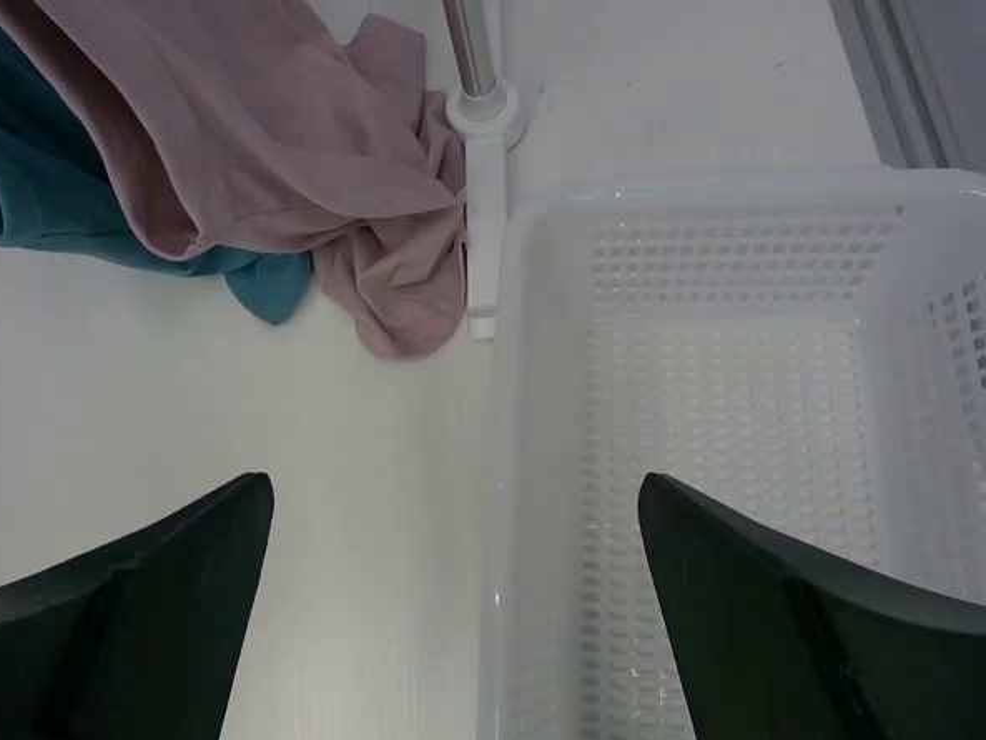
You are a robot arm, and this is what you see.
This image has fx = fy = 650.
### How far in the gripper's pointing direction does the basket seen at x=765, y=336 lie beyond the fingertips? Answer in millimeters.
227 mm more.

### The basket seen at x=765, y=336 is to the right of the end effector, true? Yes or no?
yes

